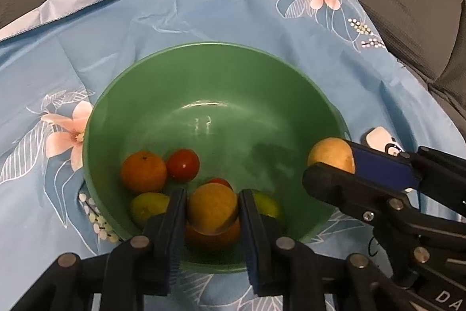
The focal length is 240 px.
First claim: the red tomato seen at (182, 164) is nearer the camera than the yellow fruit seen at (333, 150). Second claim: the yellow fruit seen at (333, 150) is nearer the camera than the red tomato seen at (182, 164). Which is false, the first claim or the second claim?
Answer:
The first claim.
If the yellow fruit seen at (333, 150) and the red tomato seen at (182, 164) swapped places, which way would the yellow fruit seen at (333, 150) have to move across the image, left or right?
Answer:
Left.
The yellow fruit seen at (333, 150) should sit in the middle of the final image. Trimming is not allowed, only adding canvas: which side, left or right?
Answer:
Right.
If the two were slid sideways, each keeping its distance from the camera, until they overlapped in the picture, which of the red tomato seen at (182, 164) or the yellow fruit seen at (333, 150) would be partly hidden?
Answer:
The red tomato.
